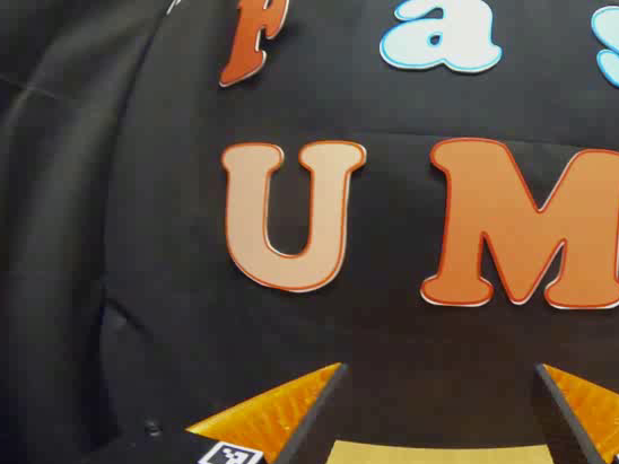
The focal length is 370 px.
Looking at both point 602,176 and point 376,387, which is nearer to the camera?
point 602,176

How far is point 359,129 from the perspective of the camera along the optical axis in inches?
24.91

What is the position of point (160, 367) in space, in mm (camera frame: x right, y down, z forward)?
(-374, 342, 743)

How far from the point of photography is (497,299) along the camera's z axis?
21.13 inches

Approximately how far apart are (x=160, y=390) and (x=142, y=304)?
0.748 ft

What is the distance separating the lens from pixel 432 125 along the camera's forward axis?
58.0 centimetres

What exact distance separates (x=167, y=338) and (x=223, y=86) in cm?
66.0

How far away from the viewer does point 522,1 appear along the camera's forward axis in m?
0.513

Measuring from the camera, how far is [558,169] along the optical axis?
48.8 centimetres

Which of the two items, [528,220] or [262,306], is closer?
[528,220]

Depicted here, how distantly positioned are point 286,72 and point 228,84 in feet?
0.566

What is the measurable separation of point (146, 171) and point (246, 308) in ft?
1.378

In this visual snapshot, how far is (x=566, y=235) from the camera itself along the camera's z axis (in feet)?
1.589

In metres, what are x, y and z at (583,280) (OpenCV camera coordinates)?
(0.450, 0.103, 0.474)

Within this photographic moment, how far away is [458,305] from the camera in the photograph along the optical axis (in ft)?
1.833

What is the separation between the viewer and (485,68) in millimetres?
552

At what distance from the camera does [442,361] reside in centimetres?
57.8

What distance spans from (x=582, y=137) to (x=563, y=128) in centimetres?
4.1

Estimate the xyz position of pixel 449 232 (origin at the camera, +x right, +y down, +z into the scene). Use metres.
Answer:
(0.226, 0.001, 0.557)

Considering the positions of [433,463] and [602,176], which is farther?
[433,463]

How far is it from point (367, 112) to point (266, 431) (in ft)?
2.062
